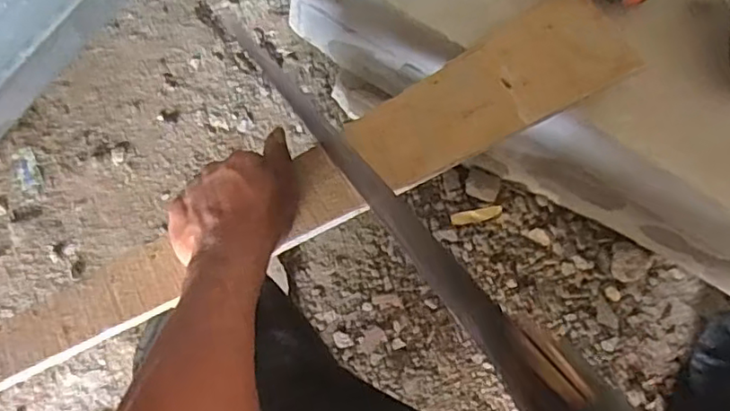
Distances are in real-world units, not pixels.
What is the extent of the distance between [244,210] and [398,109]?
0.163 m

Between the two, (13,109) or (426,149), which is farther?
(426,149)

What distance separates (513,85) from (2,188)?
562mm

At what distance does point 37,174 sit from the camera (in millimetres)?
659

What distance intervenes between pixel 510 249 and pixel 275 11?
40.4cm

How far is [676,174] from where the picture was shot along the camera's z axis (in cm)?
52.9

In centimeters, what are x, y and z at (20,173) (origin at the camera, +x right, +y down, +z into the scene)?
(-39.9, -3.7, 65.6)

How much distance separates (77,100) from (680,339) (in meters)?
0.770

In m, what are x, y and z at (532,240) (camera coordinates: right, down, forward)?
(0.195, 0.040, 0.731)

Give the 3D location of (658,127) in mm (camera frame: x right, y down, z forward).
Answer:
(248, -67, 535)

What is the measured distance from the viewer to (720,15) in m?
0.554

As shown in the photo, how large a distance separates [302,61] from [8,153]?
1.191 feet

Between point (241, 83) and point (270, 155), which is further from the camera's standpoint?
point (241, 83)

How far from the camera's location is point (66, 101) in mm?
684

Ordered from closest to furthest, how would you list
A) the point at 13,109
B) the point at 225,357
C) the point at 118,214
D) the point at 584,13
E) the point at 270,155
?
the point at 225,357 < the point at 13,109 < the point at 270,155 < the point at 584,13 < the point at 118,214

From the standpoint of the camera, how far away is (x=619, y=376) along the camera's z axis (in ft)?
2.376

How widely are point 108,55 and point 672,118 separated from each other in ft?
1.973

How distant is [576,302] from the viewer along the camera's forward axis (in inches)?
28.83

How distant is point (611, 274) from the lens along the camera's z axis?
0.736 metres

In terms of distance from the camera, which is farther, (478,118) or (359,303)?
(359,303)

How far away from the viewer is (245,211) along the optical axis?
40.3cm

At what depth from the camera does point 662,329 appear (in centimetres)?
74.7

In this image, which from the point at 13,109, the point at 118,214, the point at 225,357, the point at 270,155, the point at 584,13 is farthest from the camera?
the point at 118,214
